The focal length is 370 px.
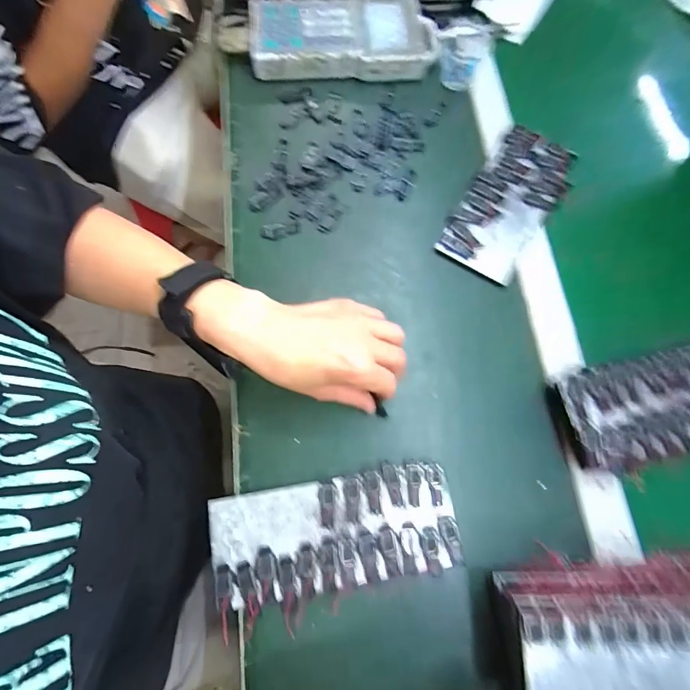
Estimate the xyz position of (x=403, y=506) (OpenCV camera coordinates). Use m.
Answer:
(0.051, 0.138, 0.321)

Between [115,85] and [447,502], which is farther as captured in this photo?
[115,85]

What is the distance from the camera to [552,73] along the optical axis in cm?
75.7

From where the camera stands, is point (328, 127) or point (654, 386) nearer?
point (654, 386)

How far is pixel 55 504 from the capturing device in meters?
0.213

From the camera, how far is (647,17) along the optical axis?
635 millimetres

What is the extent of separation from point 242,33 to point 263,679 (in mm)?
655

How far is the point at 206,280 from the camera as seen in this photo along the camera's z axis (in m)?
0.284

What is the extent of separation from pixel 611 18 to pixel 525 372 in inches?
29.11

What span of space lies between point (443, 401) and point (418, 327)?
0.078 m

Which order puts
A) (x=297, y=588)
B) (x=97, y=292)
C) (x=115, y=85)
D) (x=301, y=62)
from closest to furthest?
(x=297, y=588) < (x=97, y=292) < (x=301, y=62) < (x=115, y=85)

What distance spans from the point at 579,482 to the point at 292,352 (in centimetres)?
27.8

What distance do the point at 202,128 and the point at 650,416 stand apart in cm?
77.6

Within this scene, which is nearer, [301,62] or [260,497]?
[260,497]

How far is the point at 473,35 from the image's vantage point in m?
0.479

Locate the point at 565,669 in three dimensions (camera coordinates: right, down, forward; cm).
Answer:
(14.7, 21.6, 24.9)

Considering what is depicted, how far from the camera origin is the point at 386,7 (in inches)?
17.79

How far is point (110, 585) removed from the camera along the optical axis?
265 mm

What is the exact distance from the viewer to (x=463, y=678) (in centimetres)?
29.5

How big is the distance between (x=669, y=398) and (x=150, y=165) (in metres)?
0.726

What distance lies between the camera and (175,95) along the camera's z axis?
0.632 m

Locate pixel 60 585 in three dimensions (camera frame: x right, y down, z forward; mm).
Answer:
(-162, 137, 214)

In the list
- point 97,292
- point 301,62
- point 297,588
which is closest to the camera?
point 297,588
